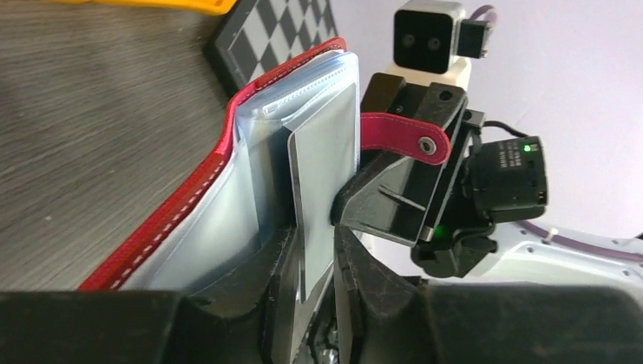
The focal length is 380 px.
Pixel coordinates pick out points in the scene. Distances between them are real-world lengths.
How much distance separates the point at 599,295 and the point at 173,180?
0.869 ft

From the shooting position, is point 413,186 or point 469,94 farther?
point 469,94

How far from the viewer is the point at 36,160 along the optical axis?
17.6cm

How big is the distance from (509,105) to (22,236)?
71.2cm

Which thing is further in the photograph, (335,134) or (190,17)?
(190,17)

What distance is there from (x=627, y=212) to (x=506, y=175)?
24.63 inches

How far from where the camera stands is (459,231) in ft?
1.102

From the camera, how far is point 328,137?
0.149 m

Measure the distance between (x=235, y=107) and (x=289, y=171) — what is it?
0.030m

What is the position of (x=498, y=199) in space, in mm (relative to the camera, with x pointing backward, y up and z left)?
(-291, -14, -138)

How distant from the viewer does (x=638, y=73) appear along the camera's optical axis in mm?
607

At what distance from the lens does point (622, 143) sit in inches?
26.06

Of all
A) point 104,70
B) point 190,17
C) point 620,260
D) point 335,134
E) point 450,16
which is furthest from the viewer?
point 620,260

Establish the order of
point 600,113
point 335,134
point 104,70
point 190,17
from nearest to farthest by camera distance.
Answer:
point 335,134 < point 104,70 < point 190,17 < point 600,113

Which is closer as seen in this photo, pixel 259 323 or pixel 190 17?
pixel 259 323

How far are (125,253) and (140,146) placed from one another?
0.176 metres

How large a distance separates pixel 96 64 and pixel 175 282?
17.2 centimetres

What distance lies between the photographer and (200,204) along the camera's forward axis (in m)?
0.095

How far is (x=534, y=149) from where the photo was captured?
0.920 ft

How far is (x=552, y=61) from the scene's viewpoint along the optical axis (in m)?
0.625

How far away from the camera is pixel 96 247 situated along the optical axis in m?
0.205

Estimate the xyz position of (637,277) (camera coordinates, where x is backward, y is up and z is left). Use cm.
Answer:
(-35.5, -9.2, -30.2)

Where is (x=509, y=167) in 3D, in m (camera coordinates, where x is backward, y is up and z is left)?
(-0.283, 0.011, -0.143)
